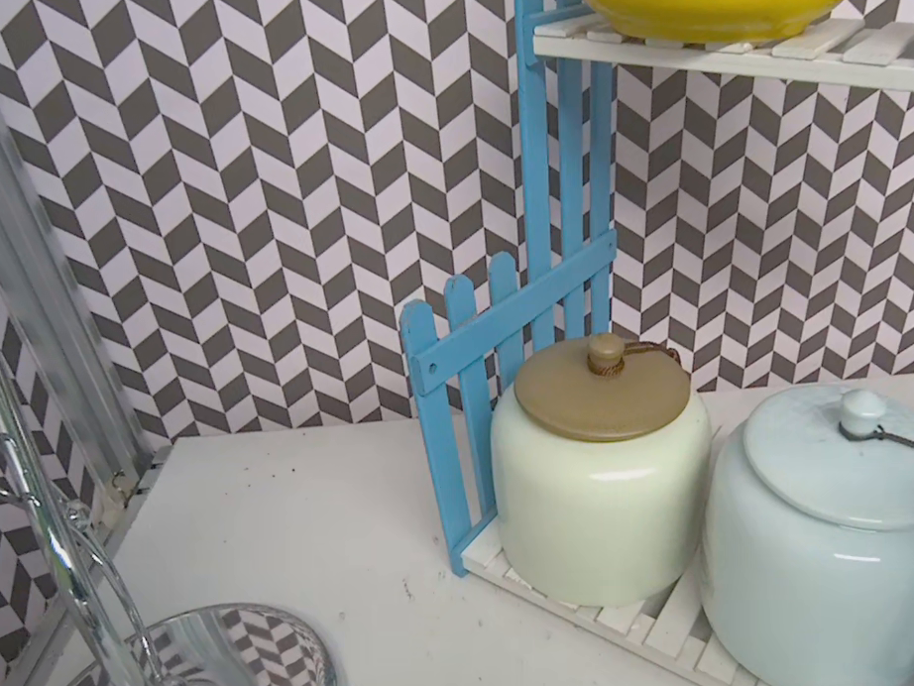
(1) Determine the length of the lid @ (x=606, y=388). (Unit: mm) Roughly is fine.
Solution: 99 mm.
(2) How wide is the lid @ (x=606, y=388), so I know how far to open the claw? (Unit: mm) Roughly is fine.
Solution: 61 mm.
(3) Depth of the lid @ (x=606, y=388) from the viewer? (Unit: mm) Roughly is fine.
Solution: 376 mm.
